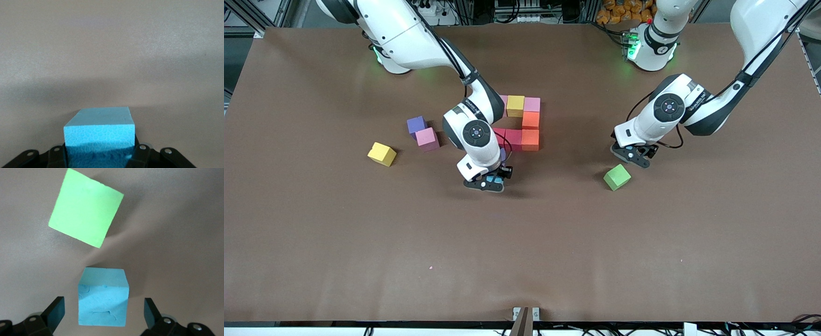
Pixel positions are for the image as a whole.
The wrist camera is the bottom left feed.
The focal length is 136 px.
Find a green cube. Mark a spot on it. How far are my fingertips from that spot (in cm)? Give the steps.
Where the fingertips would meet: pixel (104, 304), depth ≈ 16.4 cm
Green cube: pixel (86, 211), depth ≈ 13.6 cm
Ahead = object depth - fingertip depth = 13.6 - 16.4 = -2.8 cm
Right of the fingertips ≈ -1.7 cm
Down from the fingertips ≈ -10.4 cm
Straight-line distance = √(ahead² + right² + down²) = √((-2.8)² + (-1.7)² + (-10.4)²) = 10.9 cm
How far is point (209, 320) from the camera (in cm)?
25.0
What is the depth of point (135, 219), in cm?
19.7
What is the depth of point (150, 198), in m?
0.190
